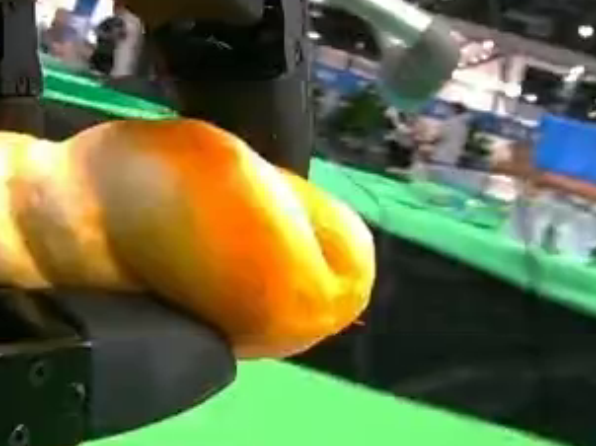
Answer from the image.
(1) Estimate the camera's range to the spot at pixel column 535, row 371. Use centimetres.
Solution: Looks like 88.3 cm.
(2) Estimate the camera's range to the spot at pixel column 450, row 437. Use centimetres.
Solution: Looks like 50.4 cm.
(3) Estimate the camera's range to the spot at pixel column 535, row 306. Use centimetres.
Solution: Looks like 88.6 cm.
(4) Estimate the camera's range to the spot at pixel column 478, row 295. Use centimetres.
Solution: Looks like 89.5 cm.
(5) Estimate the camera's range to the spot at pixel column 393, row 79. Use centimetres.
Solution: Looks like 157.8 cm.
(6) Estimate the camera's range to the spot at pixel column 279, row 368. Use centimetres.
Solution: Looks like 53.4 cm.
